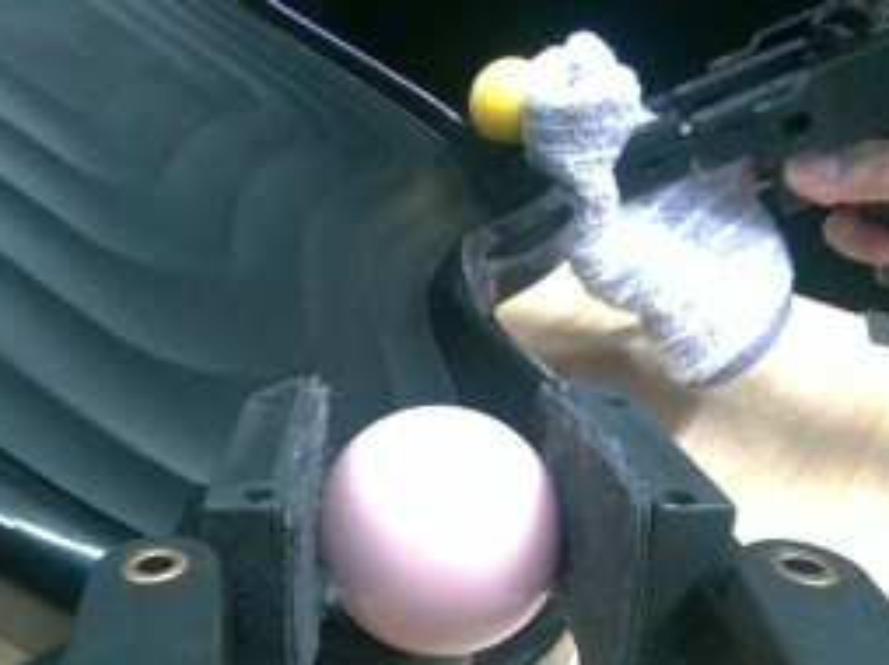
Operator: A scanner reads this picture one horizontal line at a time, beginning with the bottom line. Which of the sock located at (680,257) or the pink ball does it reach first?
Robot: the pink ball
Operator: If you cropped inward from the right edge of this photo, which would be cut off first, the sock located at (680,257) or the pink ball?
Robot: the sock
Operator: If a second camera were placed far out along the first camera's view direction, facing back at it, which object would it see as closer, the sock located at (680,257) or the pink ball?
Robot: the sock
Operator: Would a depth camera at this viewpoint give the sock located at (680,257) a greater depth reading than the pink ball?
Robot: yes
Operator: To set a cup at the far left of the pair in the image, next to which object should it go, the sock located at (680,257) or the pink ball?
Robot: the pink ball
